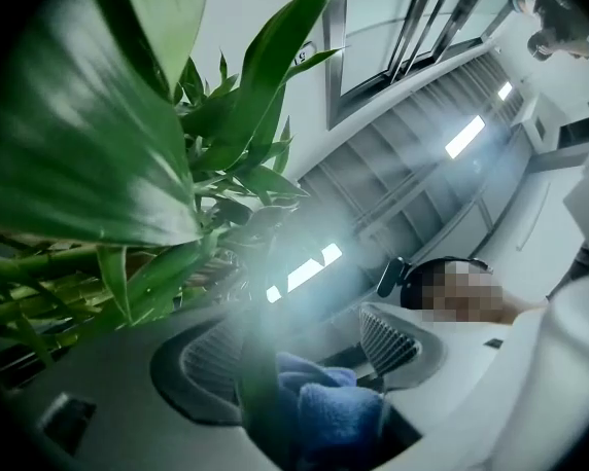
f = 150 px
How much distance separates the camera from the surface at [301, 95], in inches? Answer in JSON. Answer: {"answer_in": 27.1}
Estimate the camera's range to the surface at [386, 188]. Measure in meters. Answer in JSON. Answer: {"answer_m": 1.893}
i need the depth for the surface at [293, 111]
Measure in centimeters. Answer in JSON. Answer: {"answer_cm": 79.4}
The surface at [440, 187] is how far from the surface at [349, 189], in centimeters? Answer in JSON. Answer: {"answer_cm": 145.4}
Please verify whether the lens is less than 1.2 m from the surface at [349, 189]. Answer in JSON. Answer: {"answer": false}
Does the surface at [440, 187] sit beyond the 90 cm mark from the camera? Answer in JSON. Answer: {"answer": true}
